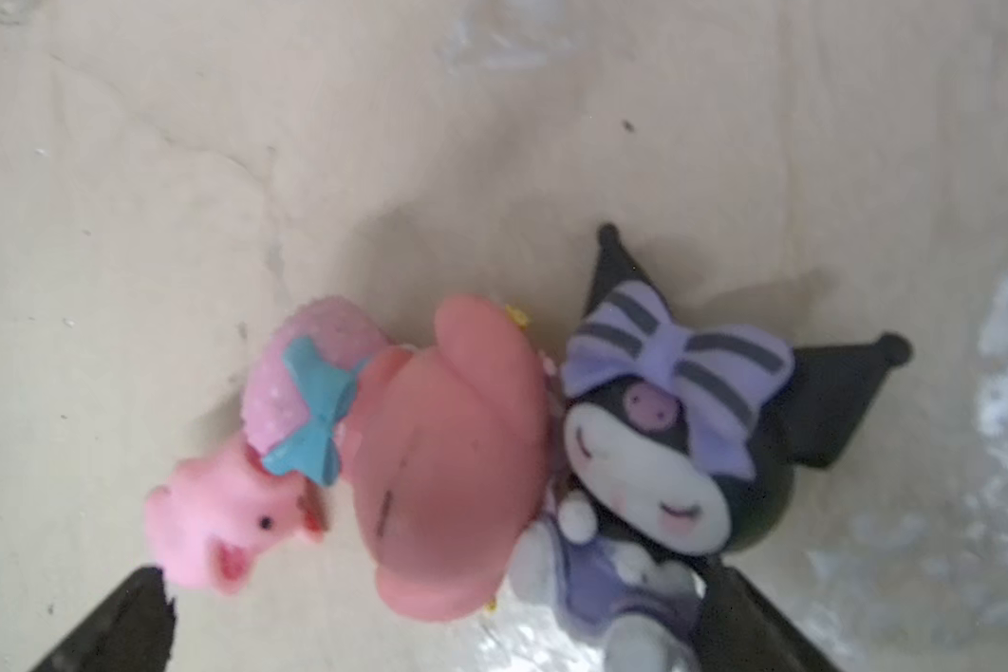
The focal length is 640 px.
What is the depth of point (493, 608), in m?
0.143
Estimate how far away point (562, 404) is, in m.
0.119
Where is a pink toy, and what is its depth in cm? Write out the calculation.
Position in the image: (226, 510)
Edge pixels: (192, 459), (256, 558)
Size in pixels = sqrt((256 - 192)^2 + (558 - 459)^2) = 118 px
Physical size: about 2.5 cm
Depth = focal length * physical size / size in pixels = 640 * 2.5 / 118 = 13.6 cm
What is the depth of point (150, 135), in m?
0.187
